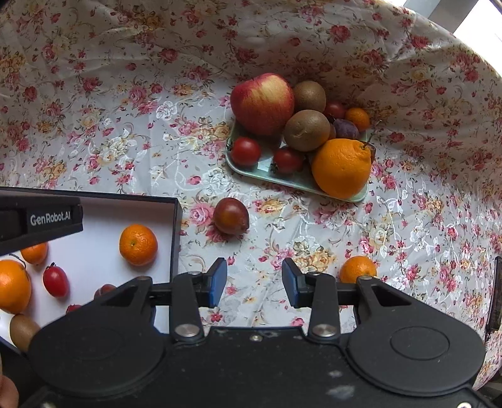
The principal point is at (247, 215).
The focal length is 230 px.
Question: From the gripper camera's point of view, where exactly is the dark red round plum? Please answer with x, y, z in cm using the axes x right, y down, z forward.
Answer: (-2.5, 1.0, 22.2)

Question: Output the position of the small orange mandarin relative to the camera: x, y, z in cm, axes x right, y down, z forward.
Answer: (10.5, 6.6, 22.2)

